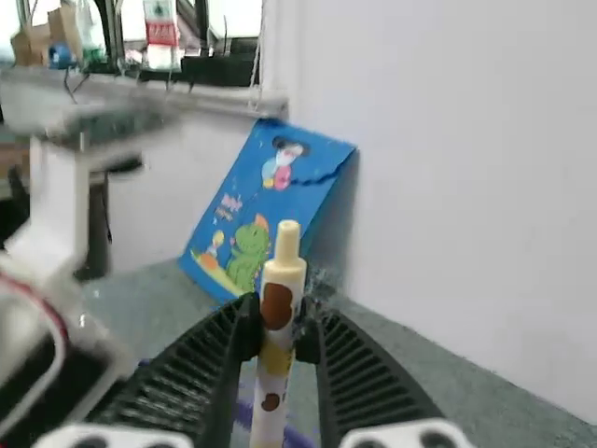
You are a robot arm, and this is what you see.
the blue bag at (270,215) depth value:
53.7 cm
deeper object, the white wall at (448,140) vs the cream pen at (283,257):
the white wall
camera distance the surface at (305,138) minus the surface at (576,303):
18.4 cm
the surface at (562,363) camera distance:
41.0 cm
